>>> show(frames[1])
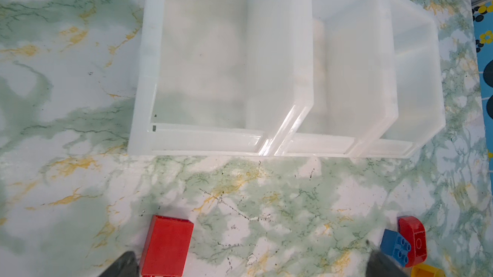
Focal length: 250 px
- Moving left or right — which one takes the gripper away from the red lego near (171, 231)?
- Right.
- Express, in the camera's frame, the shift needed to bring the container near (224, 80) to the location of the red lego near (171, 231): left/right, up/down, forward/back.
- Left by 1.4 inches, down by 4.7 inches, back by 2.1 inches.
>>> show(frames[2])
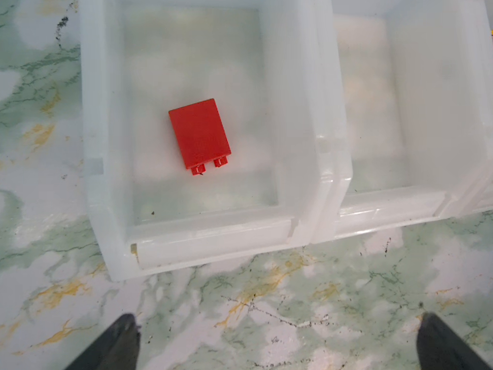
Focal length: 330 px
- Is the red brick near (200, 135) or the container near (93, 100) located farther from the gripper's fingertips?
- The red brick.
